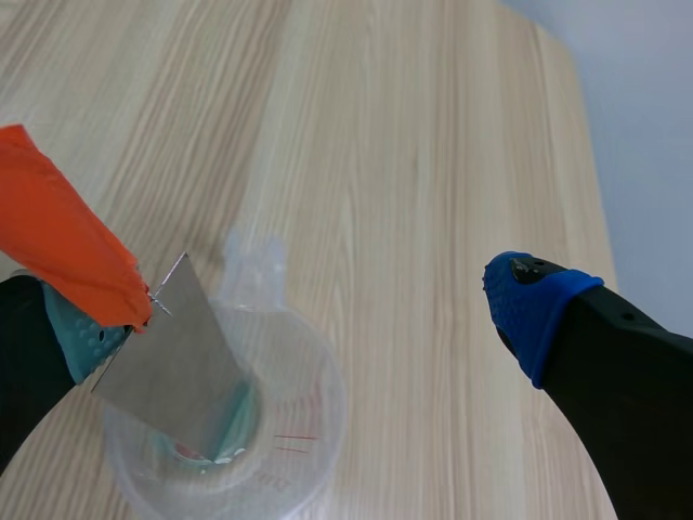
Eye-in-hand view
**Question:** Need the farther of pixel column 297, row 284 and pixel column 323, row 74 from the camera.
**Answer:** pixel column 323, row 74

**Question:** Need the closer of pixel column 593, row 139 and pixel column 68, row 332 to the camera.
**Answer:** pixel column 68, row 332

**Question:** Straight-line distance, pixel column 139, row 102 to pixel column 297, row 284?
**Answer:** 166 millimeters

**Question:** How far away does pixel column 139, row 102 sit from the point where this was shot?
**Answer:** 290 millimeters

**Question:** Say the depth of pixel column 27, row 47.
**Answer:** 270 millimeters

